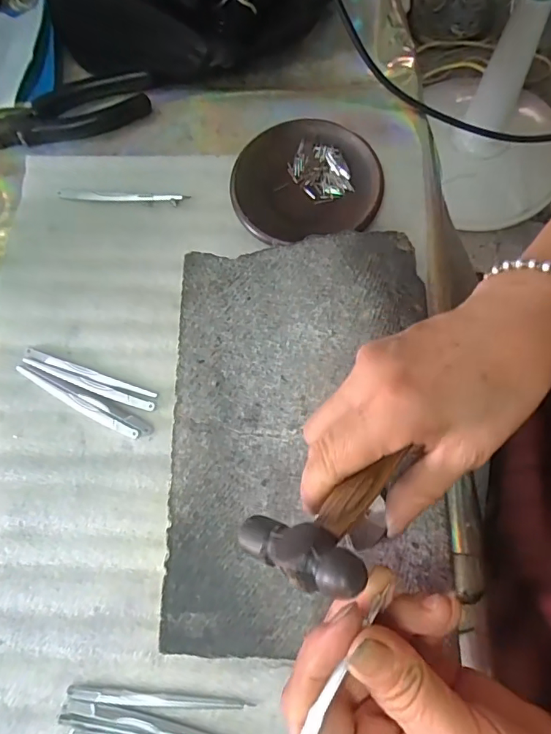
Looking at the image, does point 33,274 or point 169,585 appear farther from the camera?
point 33,274

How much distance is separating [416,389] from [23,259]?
323mm

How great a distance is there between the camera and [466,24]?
3.481 feet

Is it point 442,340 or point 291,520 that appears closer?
point 442,340

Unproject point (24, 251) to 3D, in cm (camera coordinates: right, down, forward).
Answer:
(-19.5, -9.0, 37.8)

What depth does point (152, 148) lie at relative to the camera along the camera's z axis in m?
0.407

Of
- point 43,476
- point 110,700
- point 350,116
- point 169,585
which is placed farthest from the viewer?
point 350,116

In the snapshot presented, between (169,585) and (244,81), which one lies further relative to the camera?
(244,81)

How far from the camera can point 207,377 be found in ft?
0.939

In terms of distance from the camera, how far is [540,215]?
3.178 ft

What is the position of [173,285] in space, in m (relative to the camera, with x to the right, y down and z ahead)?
(-0.077, -0.062, 0.366)

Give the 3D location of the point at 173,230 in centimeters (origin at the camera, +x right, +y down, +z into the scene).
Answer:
(-8.0, -10.7, 37.9)

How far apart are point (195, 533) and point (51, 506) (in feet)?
0.394

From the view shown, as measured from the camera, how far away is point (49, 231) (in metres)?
0.384

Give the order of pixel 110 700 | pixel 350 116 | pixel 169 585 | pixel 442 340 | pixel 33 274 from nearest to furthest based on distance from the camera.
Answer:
pixel 442 340 → pixel 169 585 → pixel 110 700 → pixel 33 274 → pixel 350 116

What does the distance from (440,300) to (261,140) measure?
0.189m

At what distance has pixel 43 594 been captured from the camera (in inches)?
11.96

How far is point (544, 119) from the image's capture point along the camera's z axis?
105.0 cm

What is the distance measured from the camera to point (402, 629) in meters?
0.193

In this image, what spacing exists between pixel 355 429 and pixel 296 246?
149 millimetres

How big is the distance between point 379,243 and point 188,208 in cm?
16.1

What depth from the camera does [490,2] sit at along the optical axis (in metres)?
1.039

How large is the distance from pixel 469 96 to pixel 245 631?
1193mm
